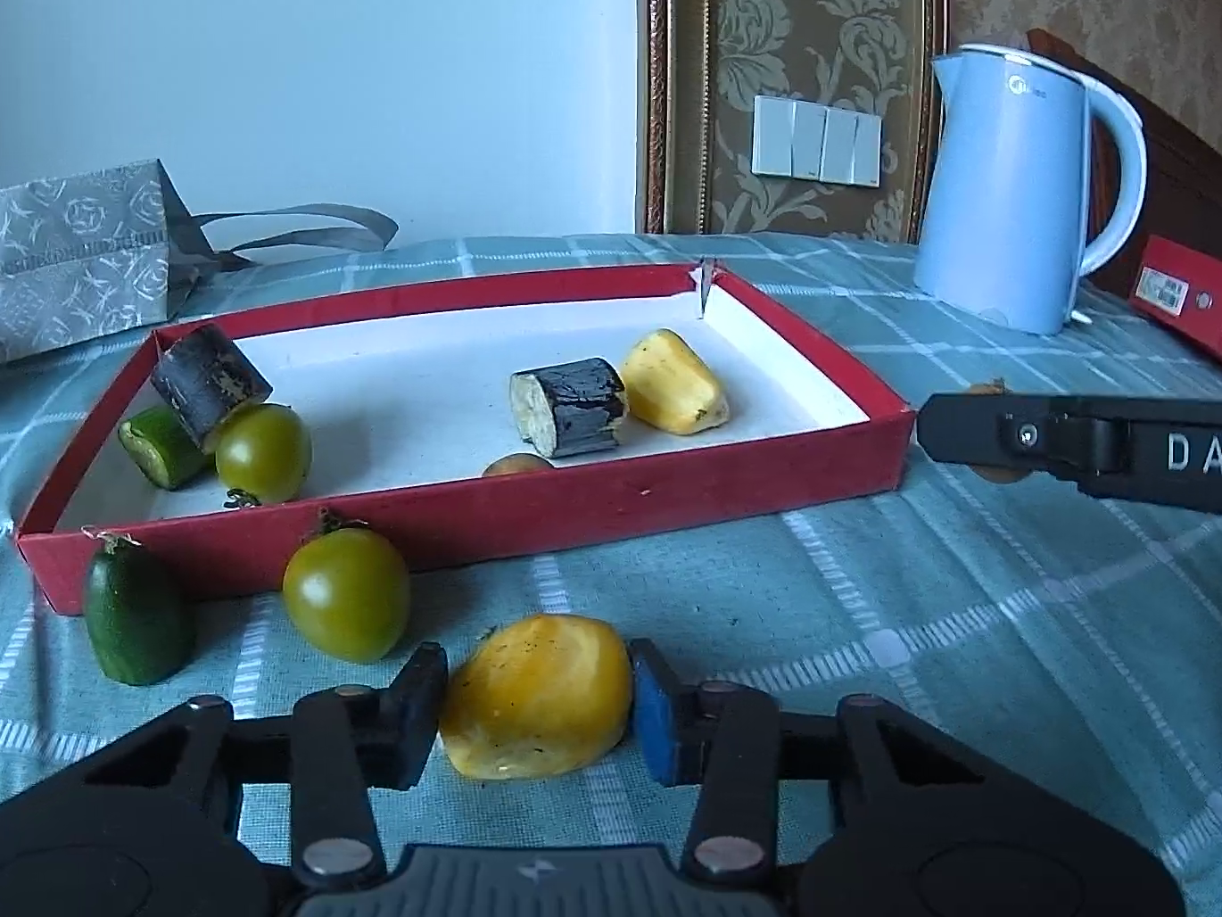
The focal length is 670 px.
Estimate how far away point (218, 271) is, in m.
0.517
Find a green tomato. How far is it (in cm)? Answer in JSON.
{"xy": [346, 583], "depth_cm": 16.2}
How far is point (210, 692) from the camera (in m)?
0.164
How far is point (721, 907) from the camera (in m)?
0.052
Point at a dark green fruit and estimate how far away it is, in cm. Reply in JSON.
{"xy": [133, 604], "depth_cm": 15.4}
